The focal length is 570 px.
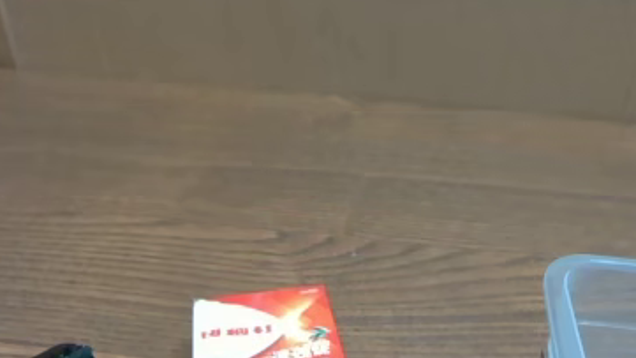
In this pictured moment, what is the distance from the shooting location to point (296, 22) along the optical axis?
1.914ft

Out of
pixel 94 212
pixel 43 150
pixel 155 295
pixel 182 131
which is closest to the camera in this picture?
pixel 155 295

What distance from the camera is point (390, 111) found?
1.923ft

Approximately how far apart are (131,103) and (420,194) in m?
0.315

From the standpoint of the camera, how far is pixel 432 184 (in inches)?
18.39

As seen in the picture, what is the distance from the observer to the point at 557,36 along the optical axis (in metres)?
0.549

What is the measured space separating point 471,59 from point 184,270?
1.194 feet

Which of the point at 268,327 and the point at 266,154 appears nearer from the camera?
the point at 268,327

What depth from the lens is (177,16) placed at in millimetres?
600

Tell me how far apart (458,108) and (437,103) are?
23mm

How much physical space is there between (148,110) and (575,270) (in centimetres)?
45.7

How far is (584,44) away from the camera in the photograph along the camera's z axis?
1.805 ft

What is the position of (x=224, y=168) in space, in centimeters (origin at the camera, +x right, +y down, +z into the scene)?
(-7.6, -0.9, 48.3)

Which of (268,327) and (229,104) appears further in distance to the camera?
(229,104)

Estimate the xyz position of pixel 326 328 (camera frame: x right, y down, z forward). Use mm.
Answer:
(5, 75, 286)

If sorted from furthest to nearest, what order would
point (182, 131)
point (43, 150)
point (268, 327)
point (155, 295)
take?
point (182, 131), point (43, 150), point (155, 295), point (268, 327)

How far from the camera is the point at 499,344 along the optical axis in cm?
31.7

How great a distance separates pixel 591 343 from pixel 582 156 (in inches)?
12.49

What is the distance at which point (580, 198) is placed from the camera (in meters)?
0.452

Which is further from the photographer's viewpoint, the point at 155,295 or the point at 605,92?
the point at 605,92

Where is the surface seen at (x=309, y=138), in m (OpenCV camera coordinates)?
(-0.007, -0.037, 0.531)

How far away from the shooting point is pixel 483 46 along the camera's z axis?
567 mm

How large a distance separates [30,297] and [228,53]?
33.9 cm
